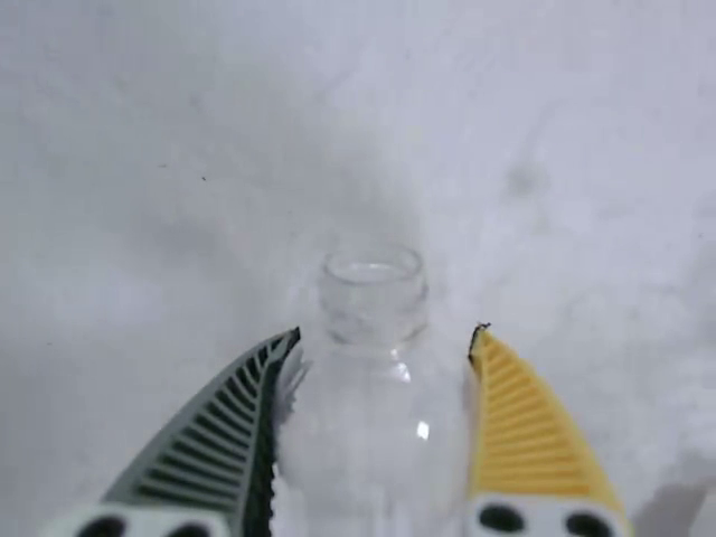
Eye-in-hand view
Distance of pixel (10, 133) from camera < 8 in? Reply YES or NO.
YES
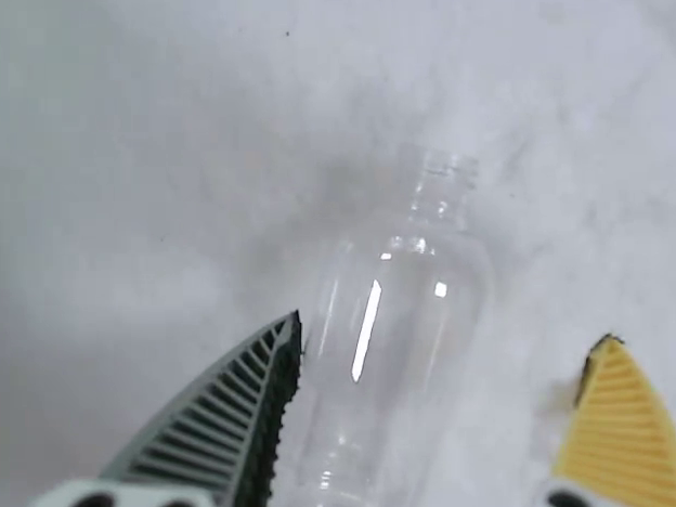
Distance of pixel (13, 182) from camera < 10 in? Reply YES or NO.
YES
